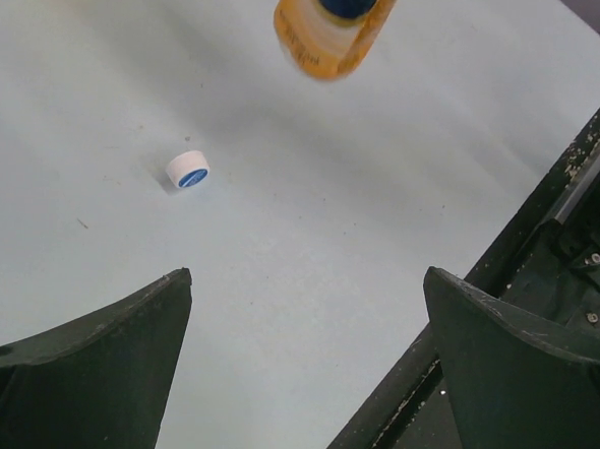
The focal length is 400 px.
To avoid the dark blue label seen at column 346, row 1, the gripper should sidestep left.
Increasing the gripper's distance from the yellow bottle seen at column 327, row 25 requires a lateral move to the left.
